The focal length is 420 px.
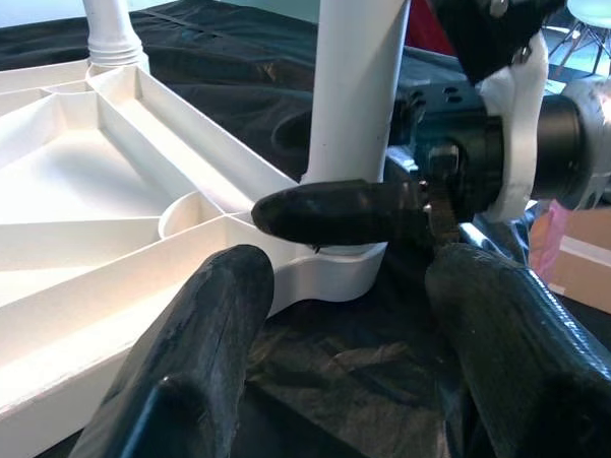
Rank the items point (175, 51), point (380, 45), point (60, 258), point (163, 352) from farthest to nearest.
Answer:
point (175, 51) → point (60, 258) → point (380, 45) → point (163, 352)

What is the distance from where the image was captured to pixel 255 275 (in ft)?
0.297

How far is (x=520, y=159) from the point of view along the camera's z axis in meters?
0.158

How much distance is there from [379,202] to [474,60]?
0.062 meters

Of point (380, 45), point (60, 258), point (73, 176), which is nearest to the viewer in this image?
point (380, 45)

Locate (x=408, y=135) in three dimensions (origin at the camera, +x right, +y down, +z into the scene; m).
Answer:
(0.050, -0.045, 0.198)

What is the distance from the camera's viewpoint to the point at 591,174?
16.9 cm

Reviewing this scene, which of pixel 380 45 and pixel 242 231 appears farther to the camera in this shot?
pixel 242 231

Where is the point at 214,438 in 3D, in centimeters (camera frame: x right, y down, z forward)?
(-1.4, 3.2, 6.4)

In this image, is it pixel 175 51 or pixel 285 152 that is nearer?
pixel 285 152

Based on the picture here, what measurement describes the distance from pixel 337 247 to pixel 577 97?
12.2 centimetres

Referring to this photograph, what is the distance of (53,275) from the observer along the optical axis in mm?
203

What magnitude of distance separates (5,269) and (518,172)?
236 mm

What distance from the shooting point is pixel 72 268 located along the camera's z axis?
206 millimetres

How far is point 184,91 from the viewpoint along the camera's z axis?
1.270 ft

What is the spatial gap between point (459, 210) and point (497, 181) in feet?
0.064

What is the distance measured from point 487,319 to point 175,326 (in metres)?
0.054

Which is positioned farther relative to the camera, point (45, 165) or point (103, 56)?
point (103, 56)

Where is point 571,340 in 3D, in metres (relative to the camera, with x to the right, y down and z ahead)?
(0.040, 0.017, 0.060)

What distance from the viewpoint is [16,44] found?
1.501 ft

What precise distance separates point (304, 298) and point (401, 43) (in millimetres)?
127

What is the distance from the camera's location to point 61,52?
0.432 m

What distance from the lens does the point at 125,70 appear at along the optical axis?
0.358 meters
